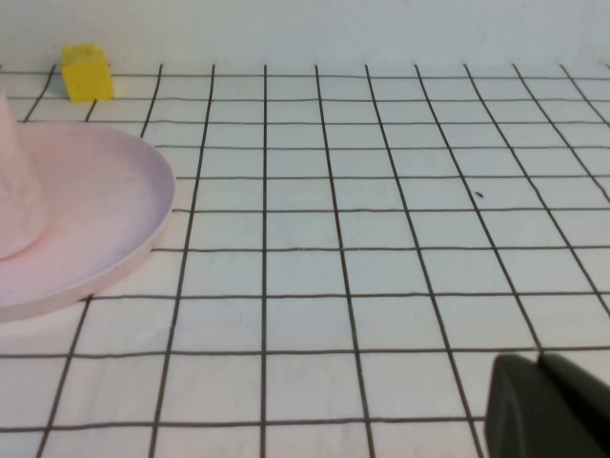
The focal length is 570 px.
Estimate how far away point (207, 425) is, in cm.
30.3
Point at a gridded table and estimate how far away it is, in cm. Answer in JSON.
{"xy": [381, 239], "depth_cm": 40.7}
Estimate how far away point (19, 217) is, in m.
0.362
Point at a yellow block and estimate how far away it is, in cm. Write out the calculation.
Location: (84, 72)
Edge pixels: (82, 45), (89, 100)
Size in pixels = sqrt((89 - 82)^2 + (100 - 45)^2) = 55 px
Physical size ≈ 5.1 cm
Depth = focal length * physical size / size in pixels = 570 * 5.1 / 55 = 52.9 cm
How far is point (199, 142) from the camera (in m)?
0.496
